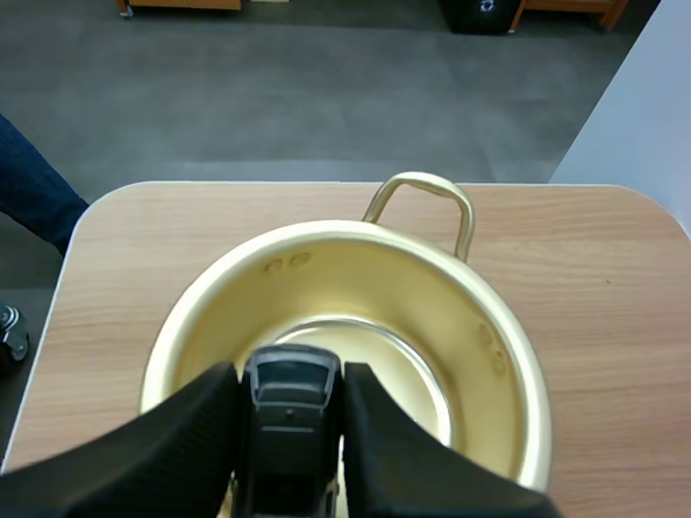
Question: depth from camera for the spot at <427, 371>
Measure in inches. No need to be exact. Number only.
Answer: 9

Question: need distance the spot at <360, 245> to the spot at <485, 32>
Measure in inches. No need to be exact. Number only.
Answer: 86

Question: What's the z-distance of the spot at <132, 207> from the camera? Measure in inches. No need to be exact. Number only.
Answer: 12

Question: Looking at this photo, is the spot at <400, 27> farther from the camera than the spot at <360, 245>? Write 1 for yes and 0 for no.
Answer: 1

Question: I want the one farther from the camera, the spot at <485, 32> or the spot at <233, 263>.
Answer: spot at <485, 32>

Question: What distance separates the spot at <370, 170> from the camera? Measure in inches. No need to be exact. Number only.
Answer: 57

